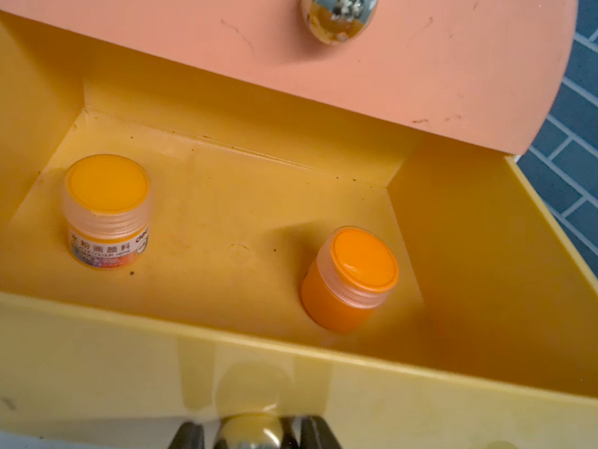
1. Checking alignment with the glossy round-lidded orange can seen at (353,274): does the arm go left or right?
right
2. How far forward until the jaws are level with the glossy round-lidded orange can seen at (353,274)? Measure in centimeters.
5.5
